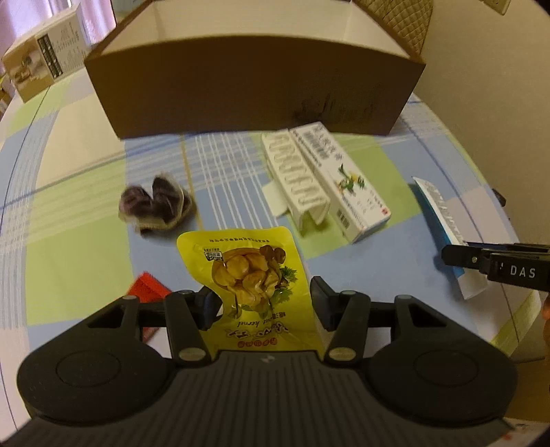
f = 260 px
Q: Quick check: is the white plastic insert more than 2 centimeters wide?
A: Yes
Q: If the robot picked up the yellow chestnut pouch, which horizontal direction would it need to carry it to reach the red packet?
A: Left
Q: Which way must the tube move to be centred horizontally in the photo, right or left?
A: Left
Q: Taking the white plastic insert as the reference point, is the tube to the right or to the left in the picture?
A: Right
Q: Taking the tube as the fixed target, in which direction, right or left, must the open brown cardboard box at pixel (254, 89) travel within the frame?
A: Right
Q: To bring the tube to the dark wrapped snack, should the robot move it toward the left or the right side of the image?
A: Left
